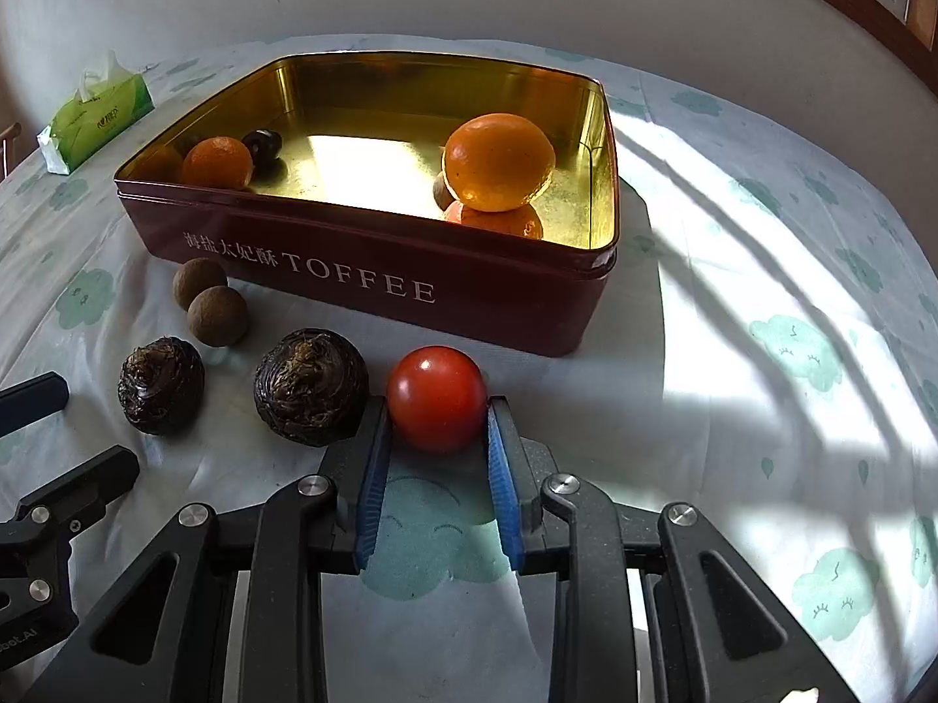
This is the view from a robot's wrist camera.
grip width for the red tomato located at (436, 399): 2.8 cm
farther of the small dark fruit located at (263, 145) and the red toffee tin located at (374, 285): the small dark fruit
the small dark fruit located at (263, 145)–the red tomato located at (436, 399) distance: 19.8 cm
